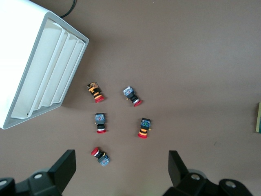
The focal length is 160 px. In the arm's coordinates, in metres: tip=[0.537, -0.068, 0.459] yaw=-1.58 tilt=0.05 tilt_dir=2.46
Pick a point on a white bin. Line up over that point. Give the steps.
White bin: at (44, 65)
Where the gripper would land: (132, 101)
Offset right in the image ≈ -0.213 m
Offset up in the image ≈ 0.123 m
Image right, in the arm's axes = (cos(yaw), sin(yaw)) = (cos(-1.58), sin(-1.58)) = (-0.009, -1.000)
Image up, in the arm's axes = (-sin(yaw), cos(yaw)) = (1.000, -0.009)
Move = offset right × image right + offset up × image up = -0.213 × (-0.009, -1.000) + 0.123 × (1.000, -0.009) = (0.125, 0.212) m
Goal = tip + move = (0.537, -0.068) + (0.125, 0.212) = (0.662, 0.144) m
Distance to move = √(0.125² + 0.212²) = 0.246 m
Lined up before the move (within 0.02 m)? 0.246 ≥ 0.02, so no
